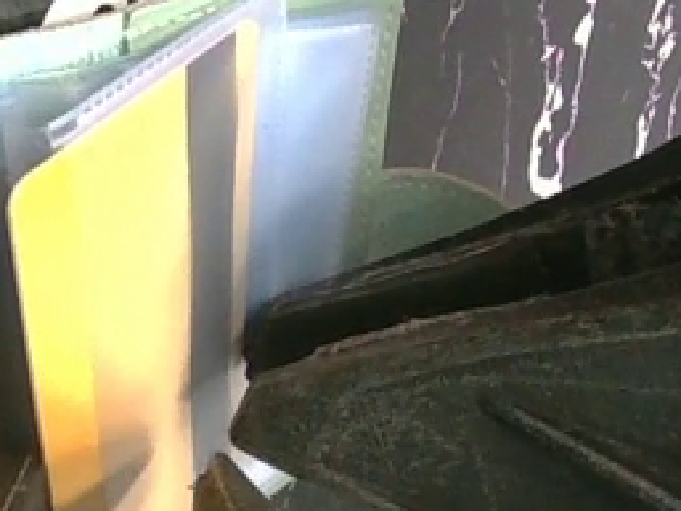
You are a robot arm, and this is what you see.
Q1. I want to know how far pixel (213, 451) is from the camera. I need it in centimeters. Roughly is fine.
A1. 17 cm.

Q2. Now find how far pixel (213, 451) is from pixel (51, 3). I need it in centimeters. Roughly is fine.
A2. 8 cm.

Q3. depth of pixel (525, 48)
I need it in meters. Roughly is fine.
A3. 0.23 m.

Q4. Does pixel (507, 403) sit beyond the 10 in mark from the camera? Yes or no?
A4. No.

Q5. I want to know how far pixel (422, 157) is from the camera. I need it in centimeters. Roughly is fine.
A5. 21 cm.

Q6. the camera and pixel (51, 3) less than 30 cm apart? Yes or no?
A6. Yes.

